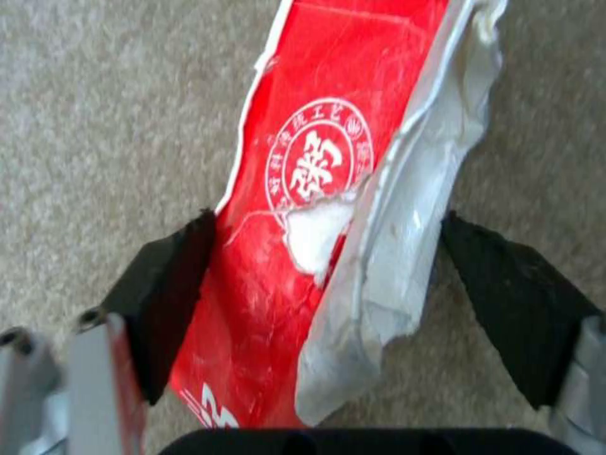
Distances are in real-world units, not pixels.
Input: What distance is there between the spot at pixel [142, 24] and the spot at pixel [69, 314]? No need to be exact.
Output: 0.12m or so.
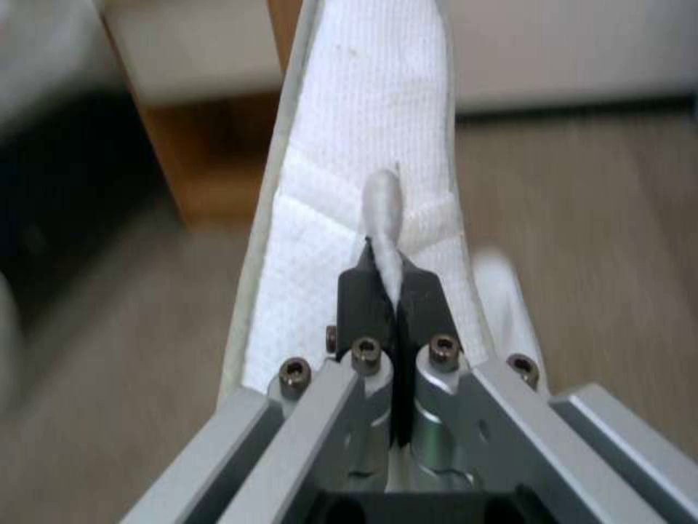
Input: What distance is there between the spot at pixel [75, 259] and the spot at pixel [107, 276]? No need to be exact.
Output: 0.08m or so.
